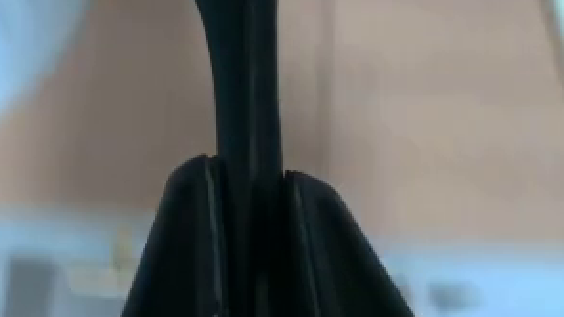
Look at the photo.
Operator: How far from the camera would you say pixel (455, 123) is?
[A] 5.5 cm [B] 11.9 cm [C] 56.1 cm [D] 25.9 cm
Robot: D
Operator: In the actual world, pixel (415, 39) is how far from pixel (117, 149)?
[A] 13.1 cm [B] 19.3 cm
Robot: A
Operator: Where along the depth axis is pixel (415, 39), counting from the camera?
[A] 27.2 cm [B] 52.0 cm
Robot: A
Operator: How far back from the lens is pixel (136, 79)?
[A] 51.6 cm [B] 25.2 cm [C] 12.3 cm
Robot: B
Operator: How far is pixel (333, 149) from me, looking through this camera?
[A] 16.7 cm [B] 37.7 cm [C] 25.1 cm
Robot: C
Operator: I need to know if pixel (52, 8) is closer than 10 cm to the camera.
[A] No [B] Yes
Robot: A
